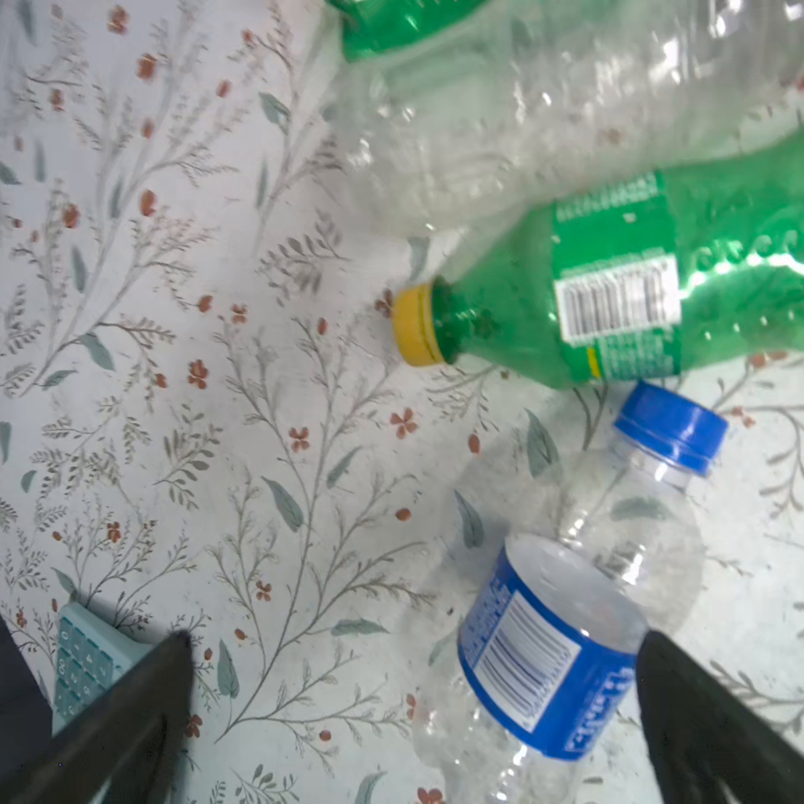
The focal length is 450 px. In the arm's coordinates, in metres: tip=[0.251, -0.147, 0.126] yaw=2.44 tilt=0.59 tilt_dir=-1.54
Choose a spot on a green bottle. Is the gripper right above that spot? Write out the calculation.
Green bottle: pixel (788, 246)
Where the gripper would land: (514, 516)
Error right in the image ≈ 0.079 m
Error up in the image ≈ 0.086 m
Image right, in the arm's axes = (cos(yaw), sin(yaw)) = (cos(2.44), sin(2.44)) = (-0.764, 0.645)
Image up, in the arm's axes = (-sin(yaw), cos(yaw)) = (-0.645, -0.764)
Move = error right * image right + error up * image up = 0.079 * (-0.764, 0.645) + 0.086 * (-0.645, -0.764) = (-0.116, -0.015) m
Target = tip + move = (0.251, -0.147) + (-0.116, -0.015) = (0.135, -0.162) m
Distance to move = sqrt((-0.116)^2 + (-0.015)^2) = 0.117 m
Lined up (within 0.02 m)? 0.117 >= 0.02, so no
